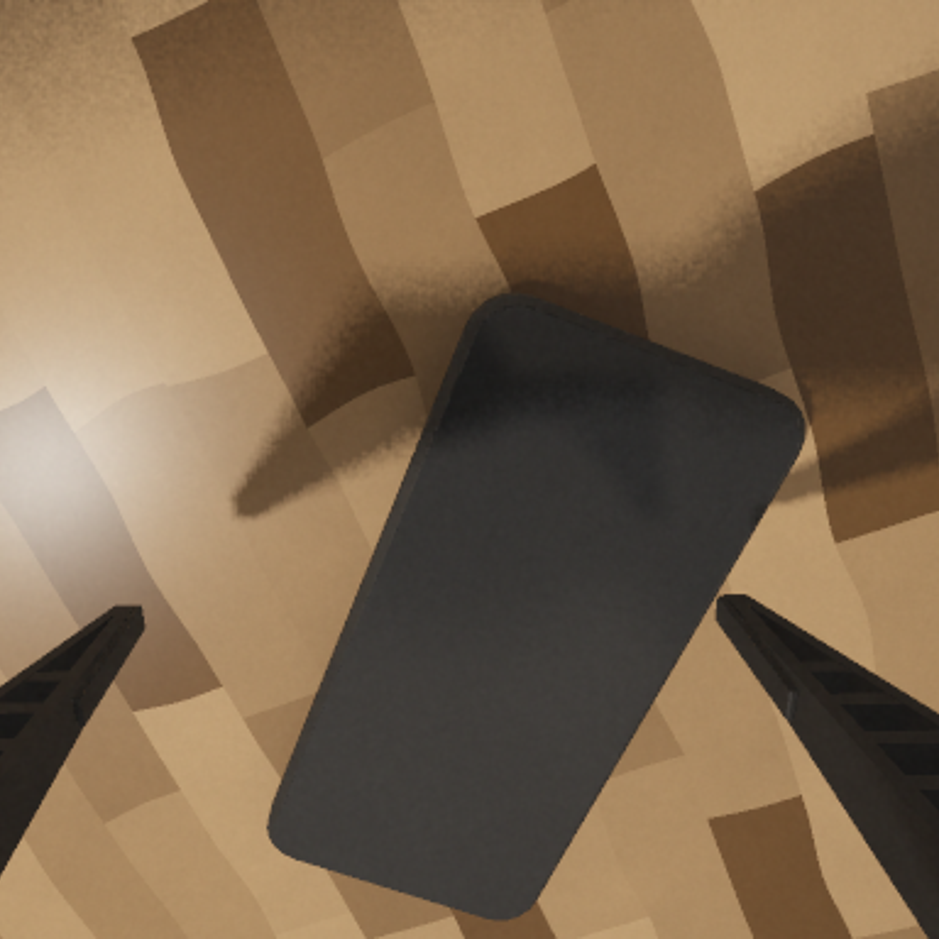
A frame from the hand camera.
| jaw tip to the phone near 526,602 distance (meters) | 0.034 |
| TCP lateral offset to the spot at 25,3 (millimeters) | left by 75 |
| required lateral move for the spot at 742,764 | right |
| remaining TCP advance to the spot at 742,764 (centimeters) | 3.1 |
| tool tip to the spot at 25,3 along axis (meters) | 0.031 |
